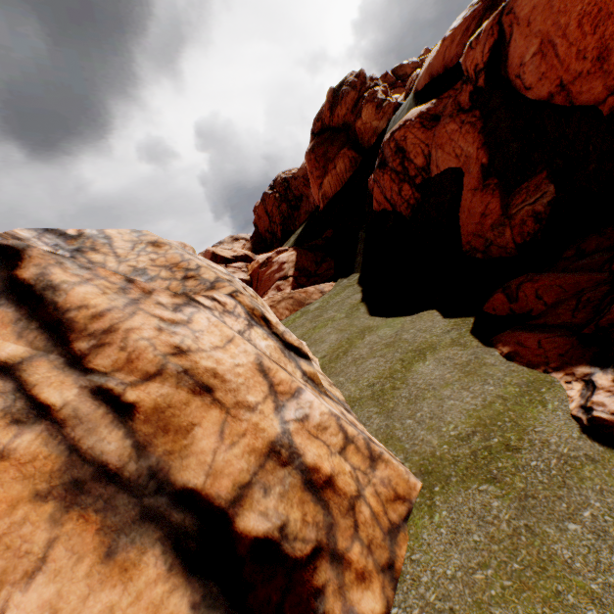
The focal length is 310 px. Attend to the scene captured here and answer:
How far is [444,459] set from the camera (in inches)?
225

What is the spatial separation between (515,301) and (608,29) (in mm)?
7717

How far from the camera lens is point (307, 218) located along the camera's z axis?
43.3 metres

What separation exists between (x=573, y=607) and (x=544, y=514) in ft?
3.42

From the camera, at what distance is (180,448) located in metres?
3.99

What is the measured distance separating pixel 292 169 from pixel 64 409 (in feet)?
179

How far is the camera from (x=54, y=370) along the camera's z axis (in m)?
3.91

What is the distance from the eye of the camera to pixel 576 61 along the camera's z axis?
30.3 ft

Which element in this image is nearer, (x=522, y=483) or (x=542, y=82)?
(x=522, y=483)

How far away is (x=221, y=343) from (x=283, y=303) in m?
13.2

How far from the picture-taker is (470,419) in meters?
6.22

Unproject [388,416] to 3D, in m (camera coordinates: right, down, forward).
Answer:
(1.89, 2.54, 7.29)

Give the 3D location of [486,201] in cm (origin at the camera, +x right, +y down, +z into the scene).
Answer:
(686, -406, 1203)

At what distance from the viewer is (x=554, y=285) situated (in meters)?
8.16

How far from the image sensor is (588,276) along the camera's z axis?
25.3 feet

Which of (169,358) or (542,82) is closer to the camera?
(169,358)

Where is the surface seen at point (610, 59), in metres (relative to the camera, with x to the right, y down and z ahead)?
(8.41, -6.87, 8.71)

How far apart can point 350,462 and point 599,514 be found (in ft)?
10.8

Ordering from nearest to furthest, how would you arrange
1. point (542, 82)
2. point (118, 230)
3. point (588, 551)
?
point (588, 551) < point (118, 230) < point (542, 82)

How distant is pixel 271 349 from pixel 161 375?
273 cm

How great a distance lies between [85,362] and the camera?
4163 millimetres

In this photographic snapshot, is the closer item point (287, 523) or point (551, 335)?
point (287, 523)

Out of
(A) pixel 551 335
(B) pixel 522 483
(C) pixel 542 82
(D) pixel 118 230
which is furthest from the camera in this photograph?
(C) pixel 542 82
